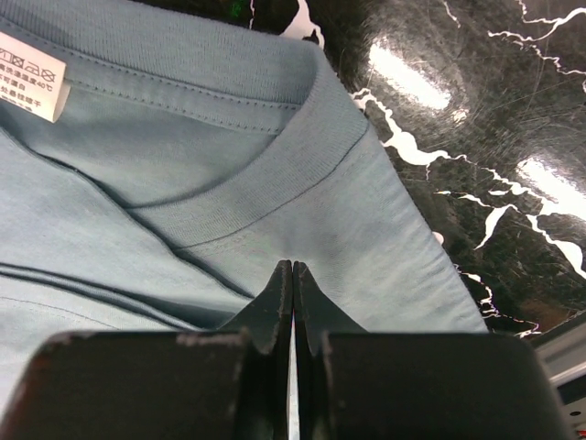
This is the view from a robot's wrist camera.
From where the picture was taken, the point at <344, 100> is about 11 centimeters away.
From where the picture was taken, the point at <555, 85> is about 11 centimeters away.
From where the picture was taken, the point at <137, 407> is about 3 centimeters away.
From where the picture was taken, the point at <224, 59> is about 11 centimeters away.
From where the picture was taken, the point at <68, 313> is about 18 centimeters away.
From where the picture was taken, the point at <486, 144> is about 12 centimeters away.
The camera sees the point at <377, 102> at a depth of 12 centimeters.
